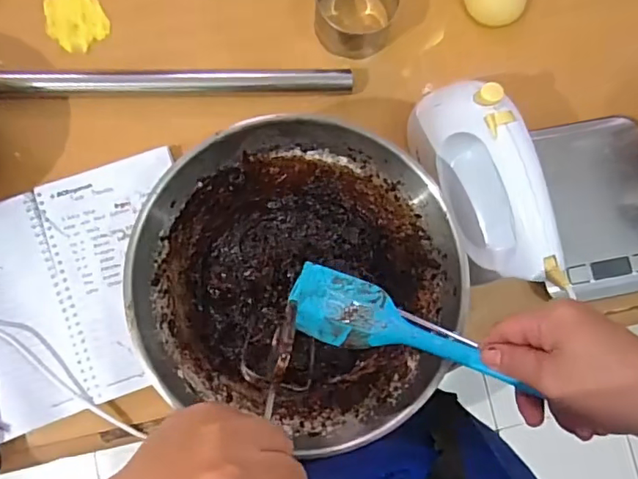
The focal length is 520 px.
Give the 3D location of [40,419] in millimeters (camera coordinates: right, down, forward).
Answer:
(-251, 163, 475)

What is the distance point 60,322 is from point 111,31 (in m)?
0.293

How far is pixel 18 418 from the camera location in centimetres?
46.9

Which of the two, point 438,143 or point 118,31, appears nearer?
point 438,143

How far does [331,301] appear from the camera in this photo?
15.02 inches

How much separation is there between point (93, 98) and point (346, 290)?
0.335m

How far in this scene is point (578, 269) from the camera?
515 mm

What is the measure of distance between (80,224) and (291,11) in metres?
0.310

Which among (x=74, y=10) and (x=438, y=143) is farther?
(x=74, y=10)

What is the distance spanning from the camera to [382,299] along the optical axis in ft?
1.219

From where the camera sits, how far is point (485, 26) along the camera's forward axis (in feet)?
1.804

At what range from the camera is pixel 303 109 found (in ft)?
1.780

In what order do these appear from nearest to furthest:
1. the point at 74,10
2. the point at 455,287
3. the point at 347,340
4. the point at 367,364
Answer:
the point at 347,340, the point at 455,287, the point at 367,364, the point at 74,10

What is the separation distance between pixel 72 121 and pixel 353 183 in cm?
28.5

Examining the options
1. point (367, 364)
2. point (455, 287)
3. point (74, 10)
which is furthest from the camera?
point (74, 10)

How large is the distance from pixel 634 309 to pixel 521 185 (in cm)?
22.8

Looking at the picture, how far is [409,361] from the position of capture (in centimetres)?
44.7

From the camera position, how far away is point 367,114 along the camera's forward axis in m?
0.543

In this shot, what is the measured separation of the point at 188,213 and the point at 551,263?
0.987 ft

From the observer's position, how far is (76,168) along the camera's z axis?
1.751ft

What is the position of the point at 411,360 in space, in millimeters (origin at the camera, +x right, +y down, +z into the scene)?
(79, 104, 447)

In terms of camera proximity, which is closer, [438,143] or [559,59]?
[438,143]

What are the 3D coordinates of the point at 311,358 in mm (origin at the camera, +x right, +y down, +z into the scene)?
(-7, 111, 487)
